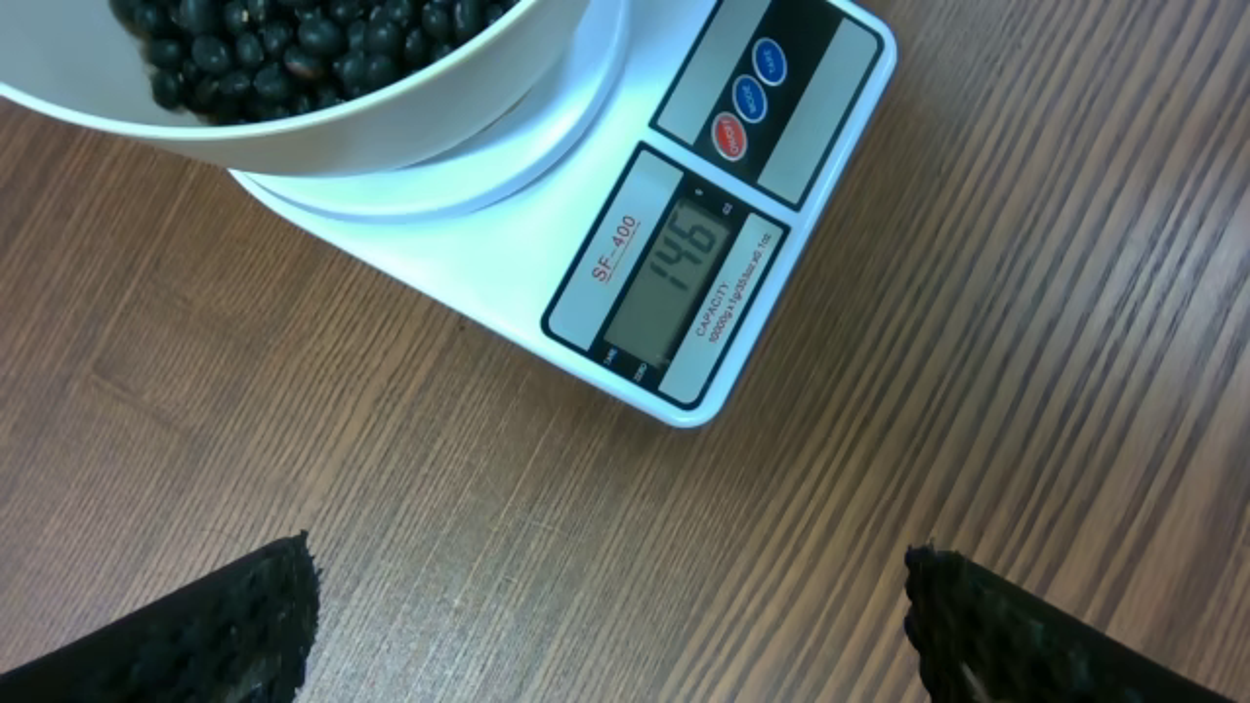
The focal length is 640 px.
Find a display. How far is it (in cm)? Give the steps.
Location: (688, 245)
Edges: (633, 356), (705, 211)
Apparent size = √((705 − 633)² + (356 − 211)²) = 162 px
Physical size ≈ 5.2 cm
Distance from the camera = focal length × physical size ÷ apparent size = 640 × 5.2 ÷ 162 = 20.5 cm
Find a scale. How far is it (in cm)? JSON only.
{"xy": [606, 227], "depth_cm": 19.8}
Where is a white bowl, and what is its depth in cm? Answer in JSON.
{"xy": [71, 59], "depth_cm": 15.0}
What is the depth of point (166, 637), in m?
0.065
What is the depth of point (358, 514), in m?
0.212
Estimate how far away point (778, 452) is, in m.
0.215
